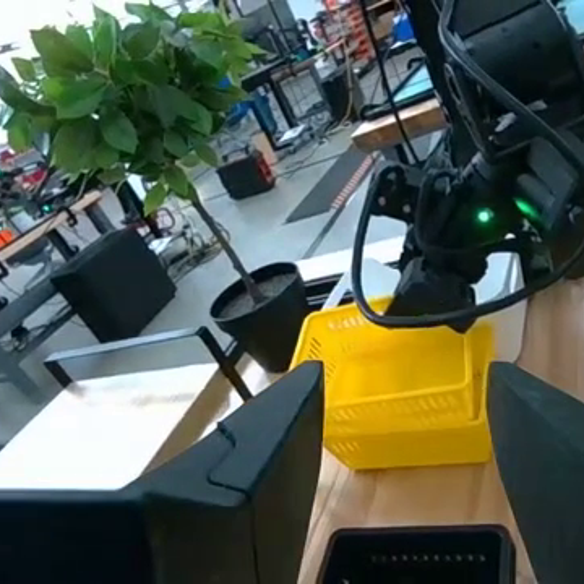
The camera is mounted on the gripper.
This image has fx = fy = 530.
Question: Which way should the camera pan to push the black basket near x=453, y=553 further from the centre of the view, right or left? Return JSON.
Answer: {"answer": "left"}

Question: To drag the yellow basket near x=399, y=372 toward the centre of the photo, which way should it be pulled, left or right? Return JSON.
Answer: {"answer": "left"}

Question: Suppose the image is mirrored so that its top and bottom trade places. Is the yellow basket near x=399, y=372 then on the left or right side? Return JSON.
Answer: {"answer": "right"}

